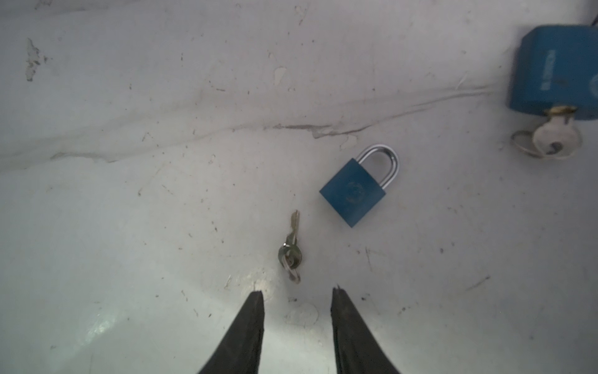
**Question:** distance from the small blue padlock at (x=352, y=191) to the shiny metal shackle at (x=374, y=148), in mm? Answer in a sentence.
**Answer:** The Euclidean distance from the small blue padlock at (x=352, y=191) to the shiny metal shackle at (x=374, y=148) measures 26 mm.

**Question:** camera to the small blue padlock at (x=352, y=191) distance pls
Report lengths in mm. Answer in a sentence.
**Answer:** The camera is separated from the small blue padlock at (x=352, y=191) by 107 mm.

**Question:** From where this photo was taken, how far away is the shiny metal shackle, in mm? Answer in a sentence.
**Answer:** The distance between the lens and the shiny metal shackle is 112 mm.

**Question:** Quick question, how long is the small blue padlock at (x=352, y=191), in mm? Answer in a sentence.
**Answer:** The overall length of the small blue padlock at (x=352, y=191) works out to 43 mm.

